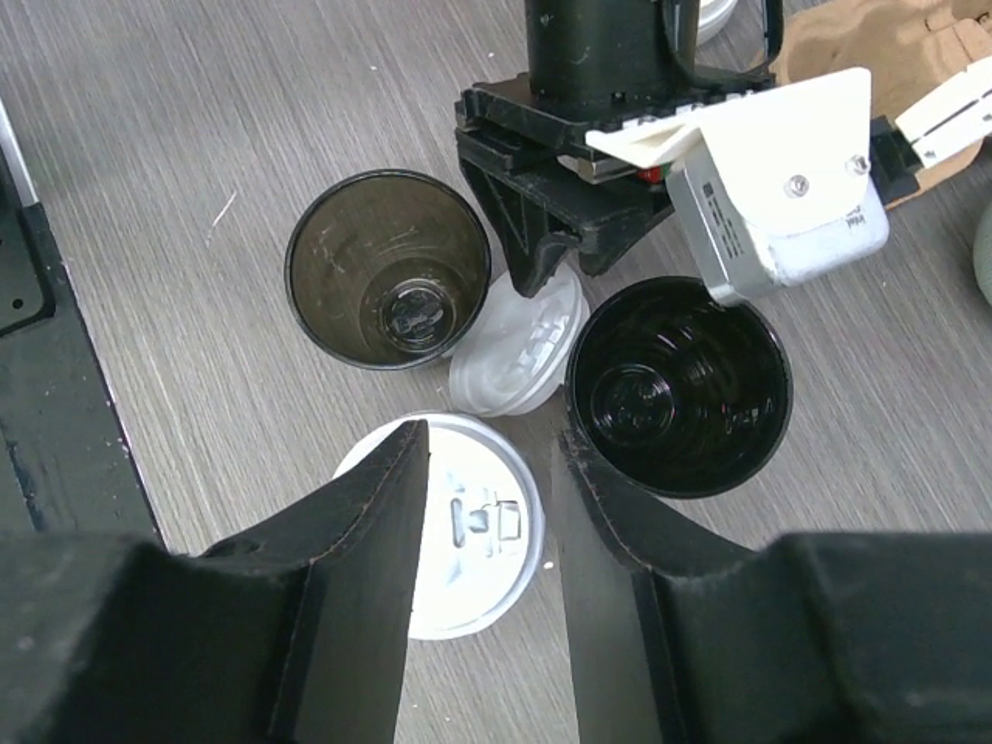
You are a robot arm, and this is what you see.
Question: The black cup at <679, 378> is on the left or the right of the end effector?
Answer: right

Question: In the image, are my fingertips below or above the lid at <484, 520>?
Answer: above

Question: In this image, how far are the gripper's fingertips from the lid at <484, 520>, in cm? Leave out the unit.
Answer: 9.7

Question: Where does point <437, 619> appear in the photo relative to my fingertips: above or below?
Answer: below

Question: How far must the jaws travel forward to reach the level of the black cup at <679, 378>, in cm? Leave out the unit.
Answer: 11.9

